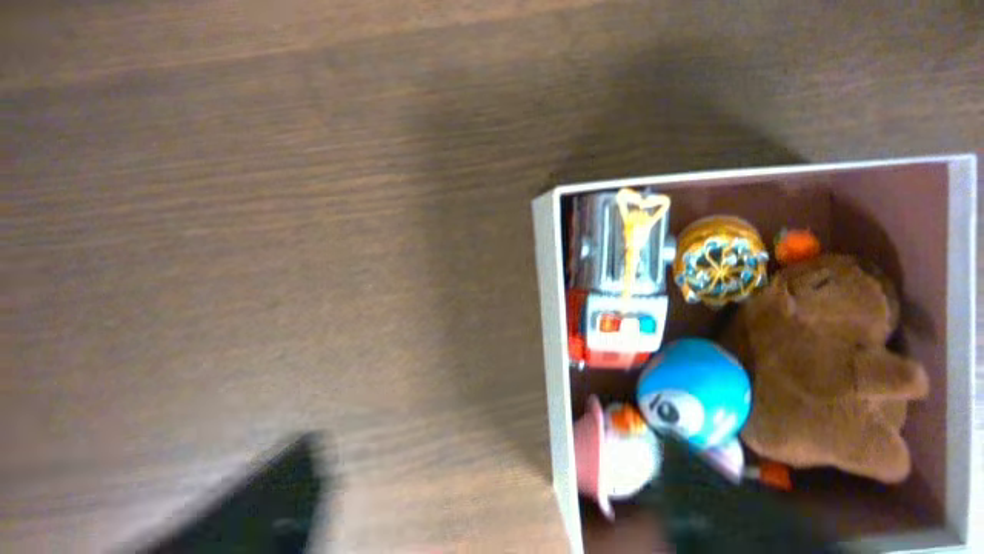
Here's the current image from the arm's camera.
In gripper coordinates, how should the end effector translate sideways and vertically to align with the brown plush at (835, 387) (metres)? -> To center the brown plush at (835, 387) on the tool axis, the gripper moves 0.169 m to the right and 0.084 m down.
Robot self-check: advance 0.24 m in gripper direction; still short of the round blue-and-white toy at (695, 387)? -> No.
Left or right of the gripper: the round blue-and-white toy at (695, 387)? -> Right, judging by the image.
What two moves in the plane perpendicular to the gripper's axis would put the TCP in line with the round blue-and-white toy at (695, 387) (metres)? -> Shift 0.105 m to the right and 0.093 m down.
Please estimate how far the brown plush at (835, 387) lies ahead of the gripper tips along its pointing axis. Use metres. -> The brown plush at (835, 387): 0.126 m.
